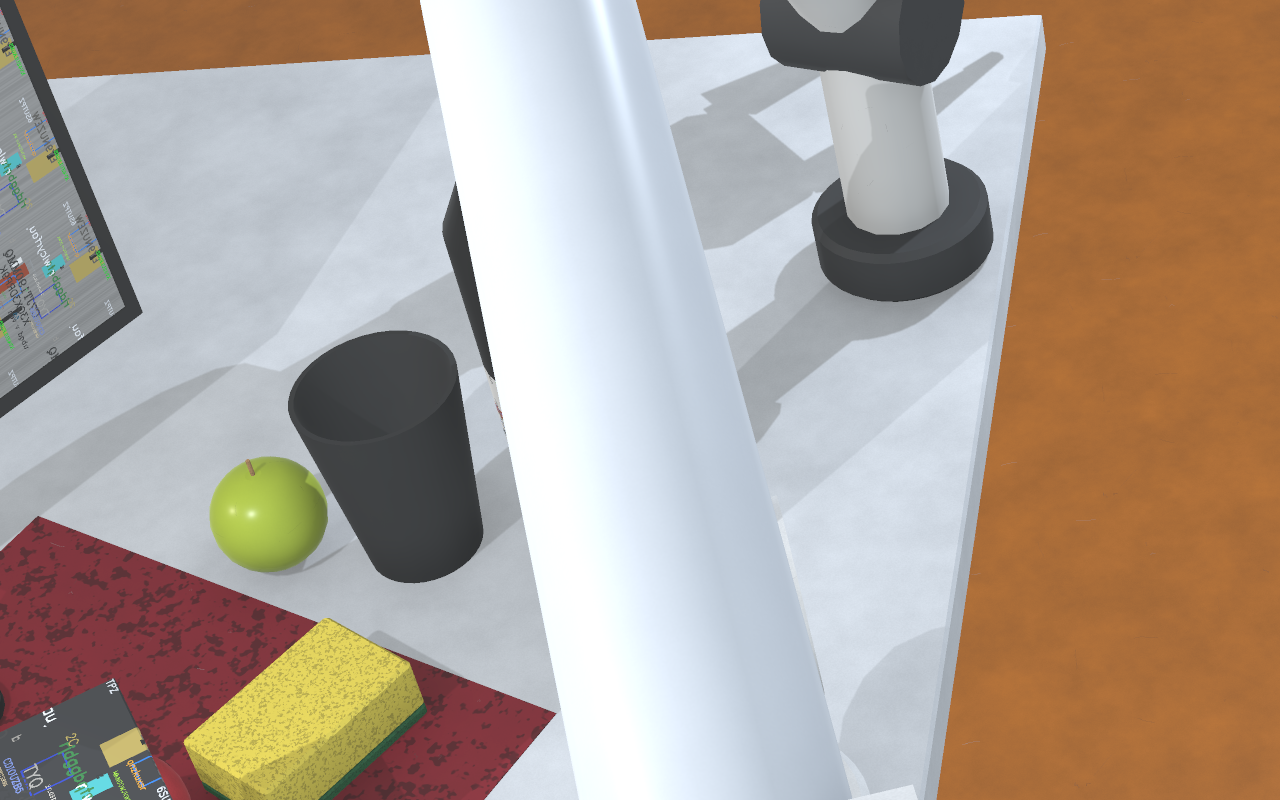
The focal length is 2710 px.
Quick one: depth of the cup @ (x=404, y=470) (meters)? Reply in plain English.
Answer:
I'd estimate 1.39 m.
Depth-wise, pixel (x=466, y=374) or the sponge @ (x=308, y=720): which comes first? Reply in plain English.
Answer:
The nearer one is the sponge @ (x=308, y=720).
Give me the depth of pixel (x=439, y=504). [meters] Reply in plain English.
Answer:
Close to 1.42 m.
